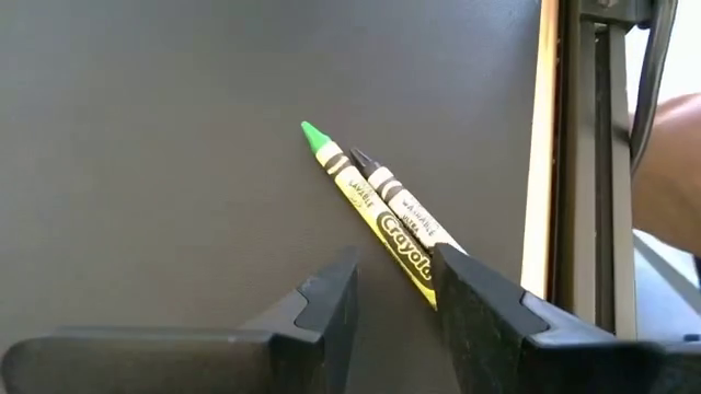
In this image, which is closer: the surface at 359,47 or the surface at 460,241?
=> surface at 460,241
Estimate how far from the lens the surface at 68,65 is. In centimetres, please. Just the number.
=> 14.3
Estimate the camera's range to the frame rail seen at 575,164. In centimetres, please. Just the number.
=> 12.8
